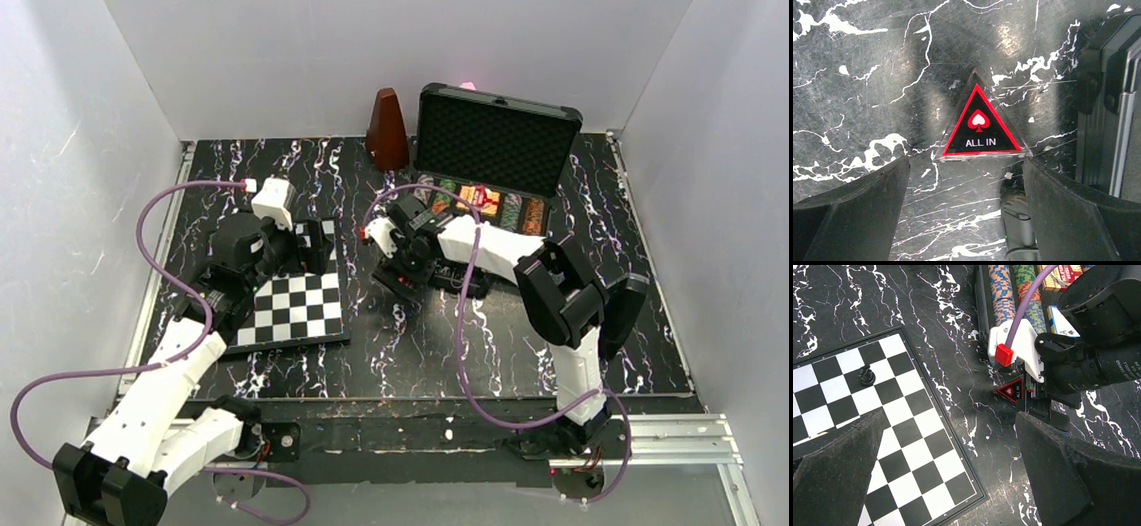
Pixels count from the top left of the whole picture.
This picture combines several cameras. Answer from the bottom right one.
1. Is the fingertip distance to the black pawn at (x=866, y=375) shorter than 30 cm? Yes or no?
Yes.
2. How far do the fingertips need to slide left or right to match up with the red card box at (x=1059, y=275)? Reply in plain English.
To line the gripper up with the red card box at (x=1059, y=275), it needs to move 20.6 cm to the right.
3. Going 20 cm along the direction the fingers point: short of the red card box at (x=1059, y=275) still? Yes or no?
Yes.
